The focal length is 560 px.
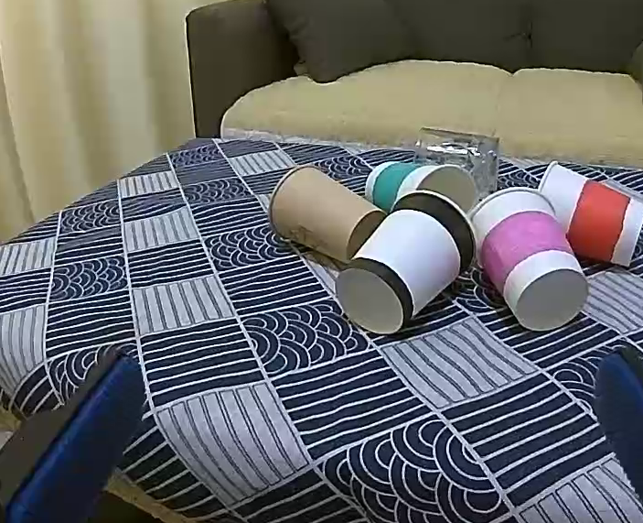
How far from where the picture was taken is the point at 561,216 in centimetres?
41.5

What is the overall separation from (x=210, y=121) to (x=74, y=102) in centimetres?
31.6

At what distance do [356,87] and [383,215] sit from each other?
776mm

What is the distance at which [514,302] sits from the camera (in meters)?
0.351

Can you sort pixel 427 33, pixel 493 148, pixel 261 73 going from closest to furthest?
pixel 493 148, pixel 261 73, pixel 427 33

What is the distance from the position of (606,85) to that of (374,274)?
103.0 centimetres

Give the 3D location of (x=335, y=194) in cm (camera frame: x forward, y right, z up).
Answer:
(46.4, 1.1, 5.5)

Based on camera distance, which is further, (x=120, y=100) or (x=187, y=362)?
(x=120, y=100)

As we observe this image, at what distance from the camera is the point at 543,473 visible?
0.254 metres

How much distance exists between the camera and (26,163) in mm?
1043

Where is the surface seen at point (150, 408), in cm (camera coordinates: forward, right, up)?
(33.2, -10.7, -9.3)

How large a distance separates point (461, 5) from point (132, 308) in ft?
4.101

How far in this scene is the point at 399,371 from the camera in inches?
13.58

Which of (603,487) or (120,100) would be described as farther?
(120,100)

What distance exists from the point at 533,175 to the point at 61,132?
960 millimetres

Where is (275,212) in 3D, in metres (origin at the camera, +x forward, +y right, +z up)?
(0.484, -0.040, 0.041)

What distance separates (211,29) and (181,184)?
612 mm

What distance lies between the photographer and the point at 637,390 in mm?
92

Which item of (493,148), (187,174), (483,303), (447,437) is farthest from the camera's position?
(187,174)

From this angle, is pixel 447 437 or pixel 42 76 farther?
pixel 42 76

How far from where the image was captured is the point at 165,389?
34.2cm

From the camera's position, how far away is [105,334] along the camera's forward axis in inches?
15.54

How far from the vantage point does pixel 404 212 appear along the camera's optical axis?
1.315 ft
